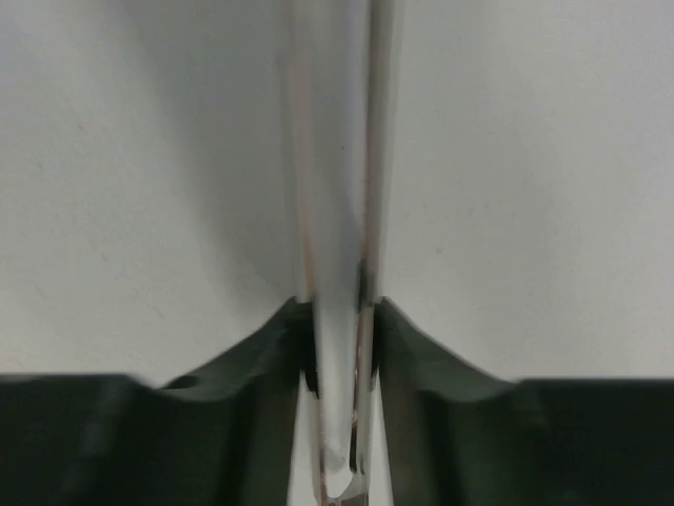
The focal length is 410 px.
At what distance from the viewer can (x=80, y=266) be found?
13.7 cm

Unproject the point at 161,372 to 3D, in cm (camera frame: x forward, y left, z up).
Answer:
(16.1, 7.1, -4.6)

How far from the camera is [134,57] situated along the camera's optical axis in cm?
11.0

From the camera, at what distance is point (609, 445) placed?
0.031 metres

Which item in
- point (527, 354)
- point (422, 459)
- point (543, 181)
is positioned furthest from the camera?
point (527, 354)

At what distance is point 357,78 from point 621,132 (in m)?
0.086

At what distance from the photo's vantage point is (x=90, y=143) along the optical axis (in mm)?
120

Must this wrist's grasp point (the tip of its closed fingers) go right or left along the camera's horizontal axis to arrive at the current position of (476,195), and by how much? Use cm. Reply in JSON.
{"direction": "right", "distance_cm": 4.6}

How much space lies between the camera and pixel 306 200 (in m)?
0.133

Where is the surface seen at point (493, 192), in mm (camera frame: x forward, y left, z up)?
(135, -50, 21)

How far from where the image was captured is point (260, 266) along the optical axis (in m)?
0.142

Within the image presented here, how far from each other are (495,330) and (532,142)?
0.241 ft

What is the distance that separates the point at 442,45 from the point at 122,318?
13.9 centimetres

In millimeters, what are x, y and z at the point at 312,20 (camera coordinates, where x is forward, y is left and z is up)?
(110, 8, 63)

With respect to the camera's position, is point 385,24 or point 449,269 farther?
point 449,269

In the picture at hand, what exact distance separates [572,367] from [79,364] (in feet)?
0.659

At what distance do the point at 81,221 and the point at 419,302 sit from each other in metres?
0.118

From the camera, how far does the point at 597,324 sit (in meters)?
0.165

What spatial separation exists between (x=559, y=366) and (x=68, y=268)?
194 mm

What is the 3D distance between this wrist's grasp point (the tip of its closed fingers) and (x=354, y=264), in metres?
0.016

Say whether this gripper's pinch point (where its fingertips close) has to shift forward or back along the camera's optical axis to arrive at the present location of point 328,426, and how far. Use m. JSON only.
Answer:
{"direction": "forward", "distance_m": 0.027}

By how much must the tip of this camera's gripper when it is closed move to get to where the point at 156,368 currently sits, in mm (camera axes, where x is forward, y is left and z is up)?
(10, 71, -27)

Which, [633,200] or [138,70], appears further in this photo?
[633,200]

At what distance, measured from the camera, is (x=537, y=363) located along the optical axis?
172 mm

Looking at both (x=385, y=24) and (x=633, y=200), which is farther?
(x=633, y=200)

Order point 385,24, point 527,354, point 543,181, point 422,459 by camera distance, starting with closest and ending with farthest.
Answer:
point 422,459
point 385,24
point 543,181
point 527,354

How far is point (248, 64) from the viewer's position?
113mm
